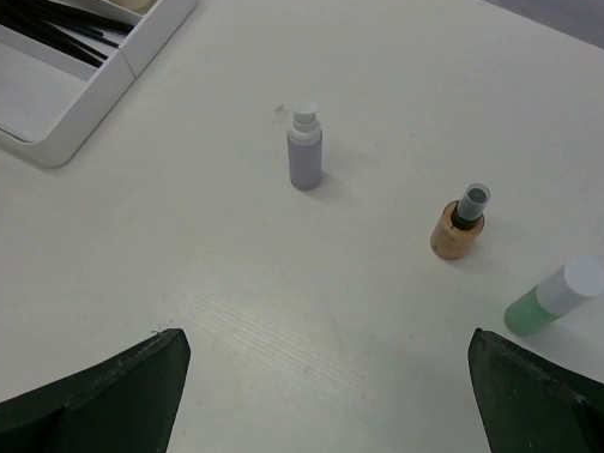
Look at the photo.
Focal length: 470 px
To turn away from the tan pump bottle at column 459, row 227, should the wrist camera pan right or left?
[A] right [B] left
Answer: B
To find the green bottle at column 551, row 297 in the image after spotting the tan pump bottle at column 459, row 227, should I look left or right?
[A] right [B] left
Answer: A
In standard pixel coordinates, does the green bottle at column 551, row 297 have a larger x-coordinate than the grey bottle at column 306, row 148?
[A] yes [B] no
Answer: A
